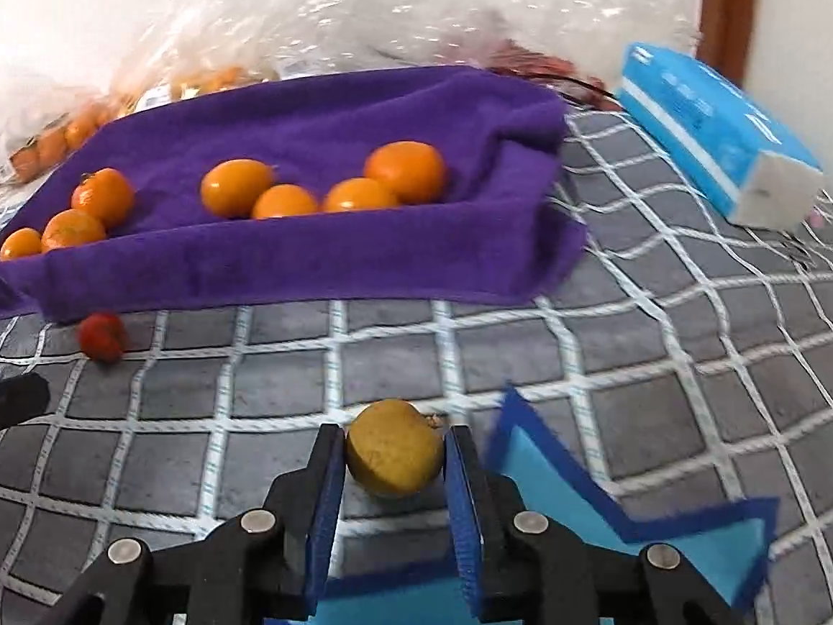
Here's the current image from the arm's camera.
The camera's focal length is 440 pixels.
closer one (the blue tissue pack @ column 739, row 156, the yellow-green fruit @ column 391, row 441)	The yellow-green fruit
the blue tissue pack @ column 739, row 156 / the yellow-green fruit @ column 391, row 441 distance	24 centimeters
